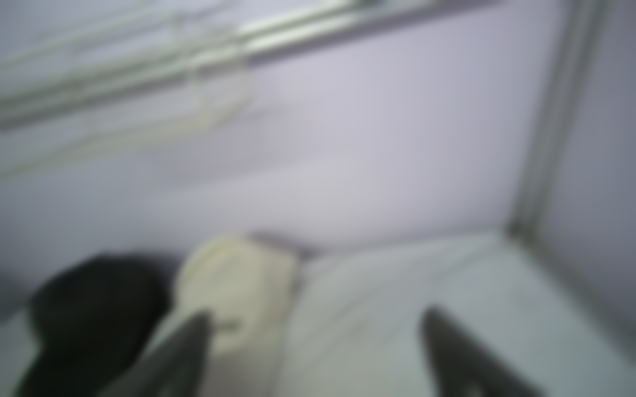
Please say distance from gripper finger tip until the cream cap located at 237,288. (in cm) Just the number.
27.3
